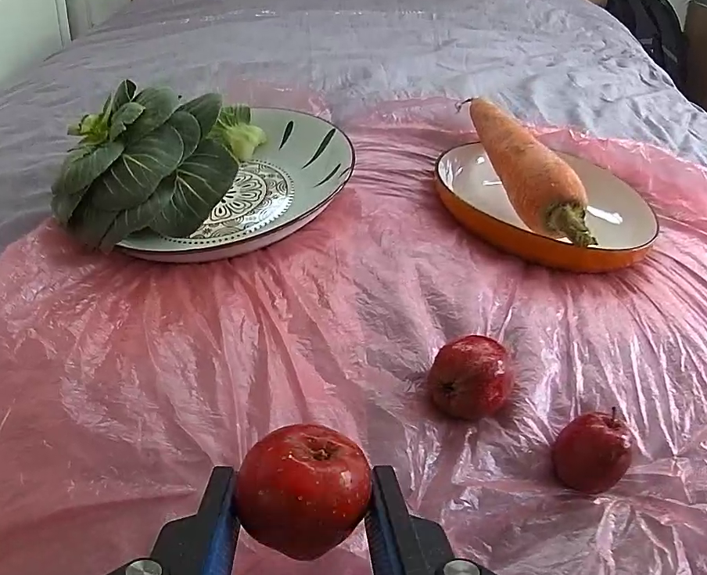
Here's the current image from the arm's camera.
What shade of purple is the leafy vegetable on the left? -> It isn't purple; its leaves are dark green.
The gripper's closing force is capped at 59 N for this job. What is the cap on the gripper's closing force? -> 59 N
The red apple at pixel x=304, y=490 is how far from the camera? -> around 93 mm
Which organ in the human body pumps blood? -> The heart
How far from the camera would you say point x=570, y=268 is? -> around 276 mm
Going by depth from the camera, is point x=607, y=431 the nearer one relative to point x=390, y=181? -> yes
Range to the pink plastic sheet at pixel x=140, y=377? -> around 176 mm
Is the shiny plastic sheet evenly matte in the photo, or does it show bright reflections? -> It shows bright, glossy reflections along its wrinkles.
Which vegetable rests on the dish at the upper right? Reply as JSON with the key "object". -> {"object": "carrot"}
